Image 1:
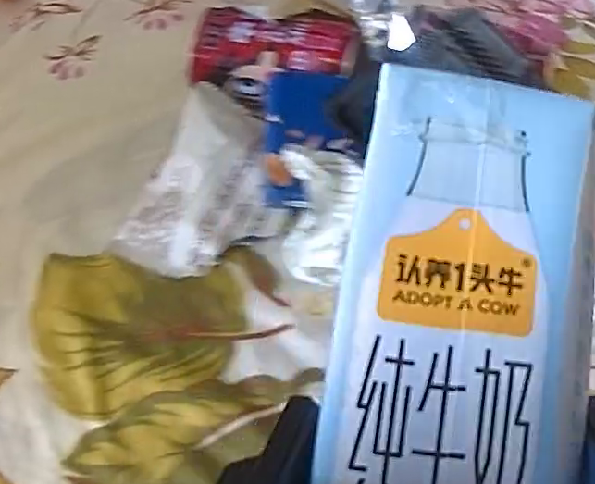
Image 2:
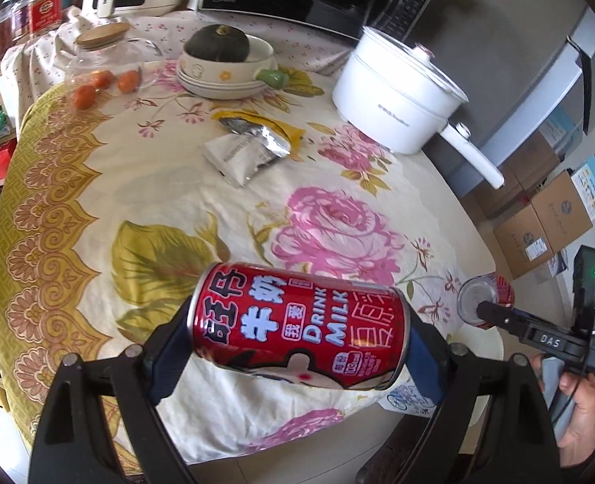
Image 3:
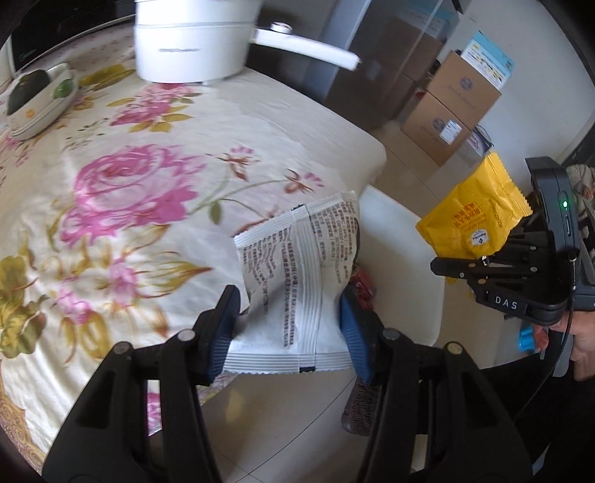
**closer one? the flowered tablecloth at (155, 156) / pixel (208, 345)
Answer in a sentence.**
I'd say pixel (208, 345).

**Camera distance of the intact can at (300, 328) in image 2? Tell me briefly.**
About 3.5 inches from the camera.

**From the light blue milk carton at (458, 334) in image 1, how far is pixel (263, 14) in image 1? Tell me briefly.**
approx 8.8 inches

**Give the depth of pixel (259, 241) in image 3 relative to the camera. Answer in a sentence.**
I'd say 4.5 inches.

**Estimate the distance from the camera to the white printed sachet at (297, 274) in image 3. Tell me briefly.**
Roughly 4.4 inches from the viewpoint.

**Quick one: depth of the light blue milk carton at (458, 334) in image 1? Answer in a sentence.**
The depth is 3.7 inches.

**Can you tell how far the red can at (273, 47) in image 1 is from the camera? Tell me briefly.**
Roughly 10.7 inches.

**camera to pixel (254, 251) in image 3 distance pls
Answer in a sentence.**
Its depth is about 4.5 inches.

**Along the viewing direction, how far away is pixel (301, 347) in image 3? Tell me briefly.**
4.1 inches from the camera.

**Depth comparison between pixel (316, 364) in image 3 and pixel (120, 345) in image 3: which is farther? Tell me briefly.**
Probably pixel (316, 364) in image 3.

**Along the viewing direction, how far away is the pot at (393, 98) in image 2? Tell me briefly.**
Estimated at 12.7 inches.

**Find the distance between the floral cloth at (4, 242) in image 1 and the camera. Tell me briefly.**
Depth: 10.4 inches.

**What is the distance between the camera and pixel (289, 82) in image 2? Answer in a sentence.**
The depth is 16.7 inches.

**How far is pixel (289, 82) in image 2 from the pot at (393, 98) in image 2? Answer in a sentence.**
The distance is about 8.6 inches.

